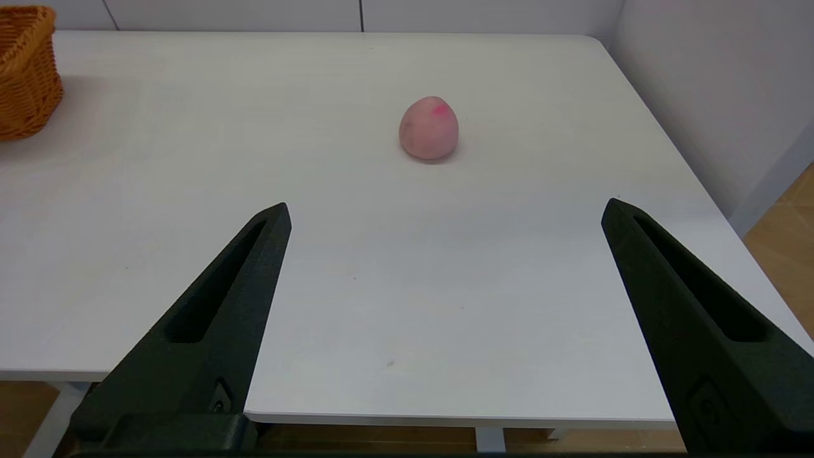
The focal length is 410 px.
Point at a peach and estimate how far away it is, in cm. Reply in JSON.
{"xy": [428, 127], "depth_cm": 38.9}
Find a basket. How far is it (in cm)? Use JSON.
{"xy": [26, 70], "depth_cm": 43.3}
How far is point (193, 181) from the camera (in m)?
0.40
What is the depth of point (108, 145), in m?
0.44
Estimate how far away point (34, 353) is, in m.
0.27
